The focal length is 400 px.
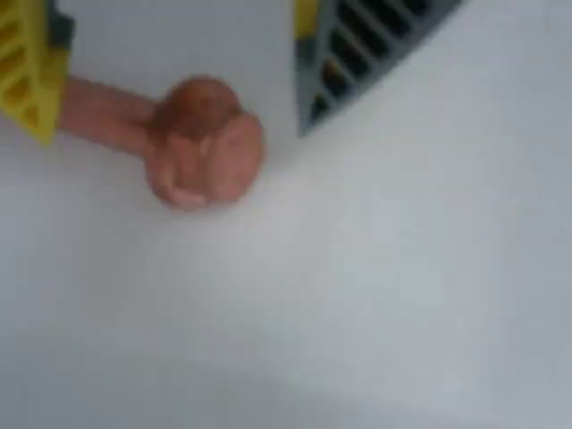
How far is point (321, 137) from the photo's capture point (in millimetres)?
157

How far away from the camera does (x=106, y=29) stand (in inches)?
5.17

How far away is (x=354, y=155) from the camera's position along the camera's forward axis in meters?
0.162

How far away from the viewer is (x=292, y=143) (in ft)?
0.509

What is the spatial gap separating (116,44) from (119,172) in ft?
0.139

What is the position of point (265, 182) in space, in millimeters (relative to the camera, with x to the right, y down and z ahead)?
(-8, -12, 157)

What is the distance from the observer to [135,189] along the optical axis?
5.70 inches

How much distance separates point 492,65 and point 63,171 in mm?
170

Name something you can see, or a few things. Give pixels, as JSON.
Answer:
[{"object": "copper bolt", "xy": [201, 144]}]

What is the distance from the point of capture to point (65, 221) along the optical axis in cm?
14.2

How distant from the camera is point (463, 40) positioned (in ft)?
0.530

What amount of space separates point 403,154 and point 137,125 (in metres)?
0.104

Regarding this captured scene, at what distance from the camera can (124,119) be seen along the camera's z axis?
119 millimetres

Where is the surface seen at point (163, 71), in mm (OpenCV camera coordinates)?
(-42, -49, 138)
